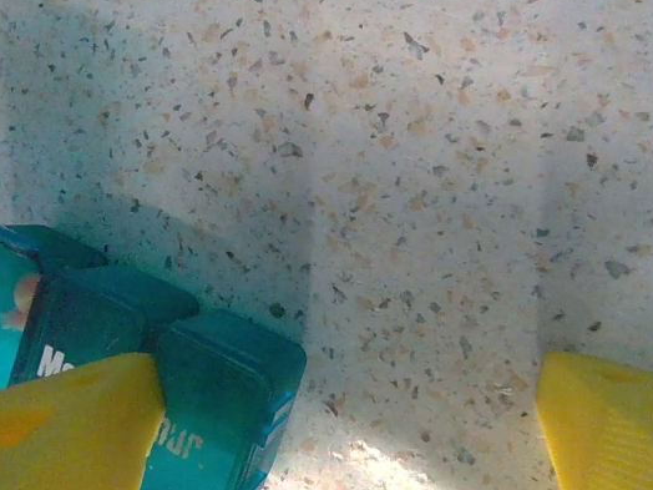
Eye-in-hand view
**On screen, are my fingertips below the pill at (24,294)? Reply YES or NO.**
YES.

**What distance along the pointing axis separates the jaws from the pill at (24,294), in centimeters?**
That'd be 1.7 cm.

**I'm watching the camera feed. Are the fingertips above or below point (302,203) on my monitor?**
In the picture, the fingertips are below point (302,203).

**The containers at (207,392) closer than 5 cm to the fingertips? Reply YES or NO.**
YES

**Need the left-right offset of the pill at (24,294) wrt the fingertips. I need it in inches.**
I'd say 2.8 in to the left.

